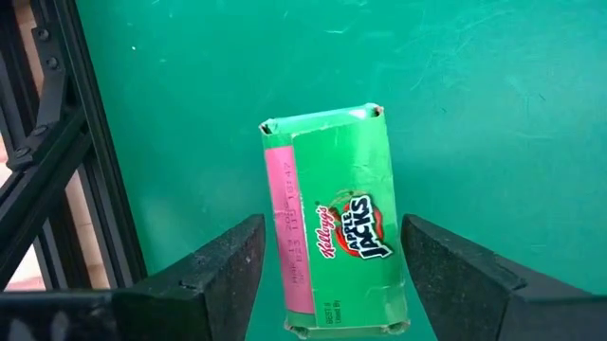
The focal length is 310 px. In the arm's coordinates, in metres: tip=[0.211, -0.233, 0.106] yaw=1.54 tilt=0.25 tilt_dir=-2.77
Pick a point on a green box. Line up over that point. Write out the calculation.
Green box: at (327, 148)
Spot straight below the gripper: (334, 226)
Gap right in the image ~ -0.002 m
Gap up in the image ~ 0.028 m
Image right, in the arm's axes = (cos(yaw), sin(yaw)) = (cos(1.54), sin(1.54)) = (0.031, 1.000)
Image up, in the arm's axes = (-sin(yaw), cos(yaw)) = (-1.000, 0.031)
Move = gap right * image right + gap up * image up = -0.002 * (0.031, 1.000) + 0.028 * (-1.000, 0.031) = (-0.028, -0.001) m
Goal = tip + move = (0.211, -0.233) + (-0.028, -0.001) = (0.183, -0.234) m
Distance to move = sqrt((-0.028)**2 + (-0.001)**2) = 0.028 m
Lined up before moving (within 0.02 m)? 0.028 >= 0.02, so no
